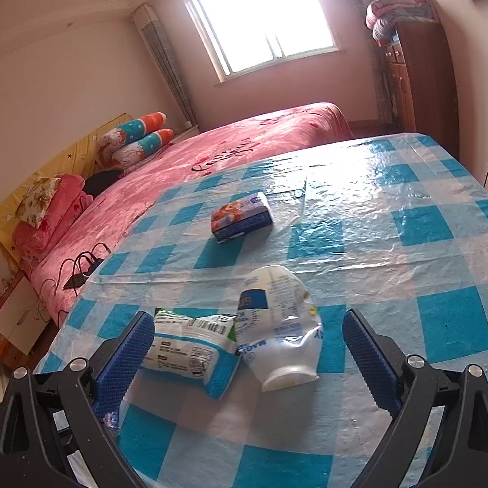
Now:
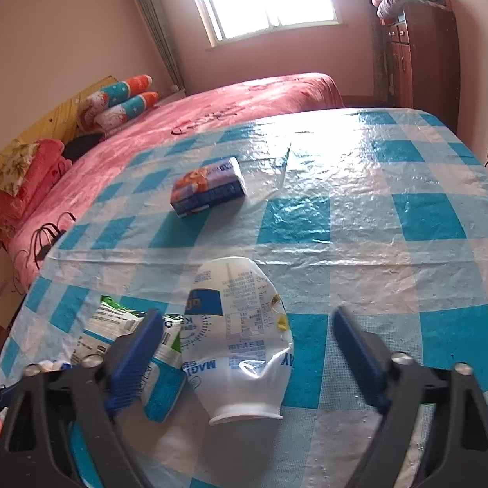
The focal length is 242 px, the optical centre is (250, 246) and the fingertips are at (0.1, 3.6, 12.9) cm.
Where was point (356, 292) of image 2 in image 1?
[366, 286]
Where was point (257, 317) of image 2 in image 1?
[293, 308]
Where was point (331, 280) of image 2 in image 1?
[346, 280]
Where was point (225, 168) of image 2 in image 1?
[255, 200]
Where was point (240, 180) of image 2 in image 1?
[268, 211]
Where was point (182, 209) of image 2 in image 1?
[221, 236]
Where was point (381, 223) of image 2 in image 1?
[383, 235]
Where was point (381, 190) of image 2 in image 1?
[382, 209]
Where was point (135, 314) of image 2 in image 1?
[191, 317]
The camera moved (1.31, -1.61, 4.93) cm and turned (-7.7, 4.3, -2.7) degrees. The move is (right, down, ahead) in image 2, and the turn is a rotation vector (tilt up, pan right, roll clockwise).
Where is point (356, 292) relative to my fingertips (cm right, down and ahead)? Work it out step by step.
In image 1: (366, 286)
Lens distortion: large, but it mostly cancels out here
Without the rotation = (366, 286) rotated by (7.7, -4.3, 2.7) degrees = (342, 257)
Disparity in y = 257 - 292 = -35 px
Pixels from centre = 257 - 246 = 11 px
Depth = (focal length * move down - pixels from centre * move ahead) / disparity = (242 * (-1.61) - 11 * 4.93) / (-35) = (-389.62 - 54.23) / (-35) = -443.85 / (-35) = 12.7 cm
Right of the camera ~ 6.0 cm
Down from the camera ~ 2.6 cm
From the fingertips = (right, down, depth) - fingertips = (6.0, 2.6, 12.7) - (0.1, 3.6, 12.9) = (5.9, -1.0, -0.2) cm
Between the fingers? no
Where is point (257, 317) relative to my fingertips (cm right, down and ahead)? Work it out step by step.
In image 1: (293, 308)
Lens distortion: small
Without the rotation = (293, 308) rotated by (7.7, -4.3, 2.7) degrees = (272, 275)
Disparity in y = 275 - 317 = -42 px
Pixels from centre = 275 - 246 = 29 px
Depth = (focal length * move down - pixels from centre * move ahead) / disparity = (242 * (-1.61) - 29 * 4.93) / (-42) = (-389.62 - 142.97) / (-42) = -532.59 / (-42) = 12.7 cm
Right of the camera ~ 0.4 cm
Down from the camera ~ 3.9 cm
From the fingertips = (right, down, depth) - fingertips = (0.4, 3.9, 12.7) - (0.1, 3.6, 12.9) = (0.3, 0.3, -0.2) cm
Between the fingers? yes
